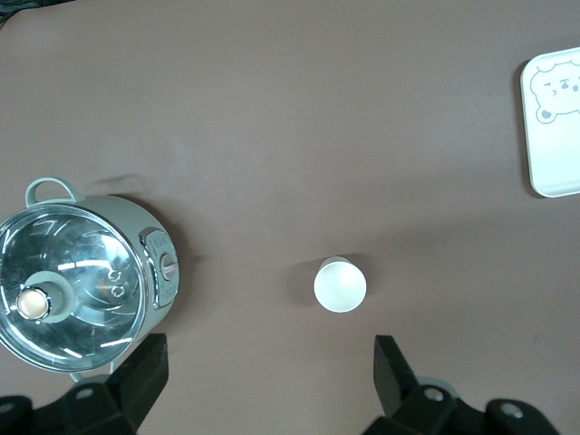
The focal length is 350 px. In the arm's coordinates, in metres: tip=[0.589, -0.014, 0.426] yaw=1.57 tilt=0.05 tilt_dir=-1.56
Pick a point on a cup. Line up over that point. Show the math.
Cup: at (339, 281)
Spot straight below the gripper: (299, 235)
Error right in the picture ≈ 0.060 m
Error up in the picture ≈ -0.058 m
Picture right, in the arm's axes = (cos(yaw), sin(yaw)) = (cos(1.57), sin(1.57)) = (0.001, 1.000)
Picture up, in the arm's axes = (-sin(yaw), cos(yaw)) = (-1.000, 0.001)
Move = error right · picture right + error up · picture up = 0.060 · (0.001, 1.000) + (-0.058) · (-1.000, 0.001) = (0.058, 0.060) m
New position = tip + move = (0.589, -0.014) + (0.058, 0.060) = (0.647, 0.046) m
Distance to move = √(0.058² + 0.060²) = 0.083 m
Already lined up (within 0.02 m)? 0.083 ≥ 0.02, so no
